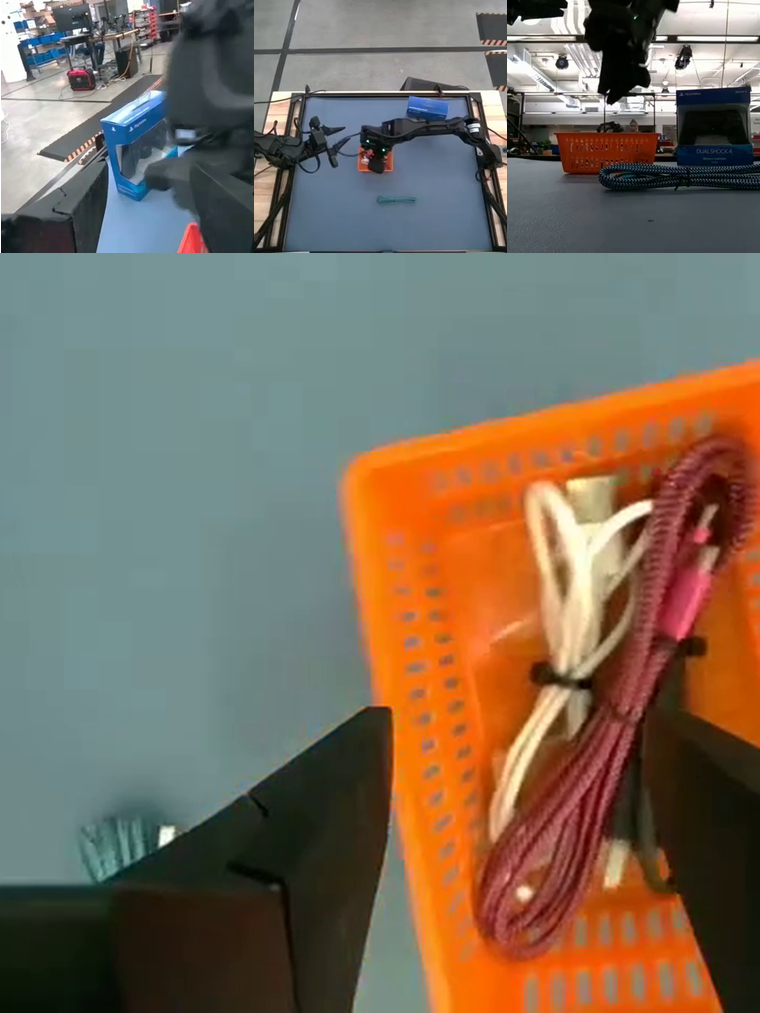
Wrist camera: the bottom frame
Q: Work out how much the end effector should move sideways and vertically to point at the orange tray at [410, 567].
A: left: 0.027m, up: 0.002m
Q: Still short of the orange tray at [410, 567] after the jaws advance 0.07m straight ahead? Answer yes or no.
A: yes
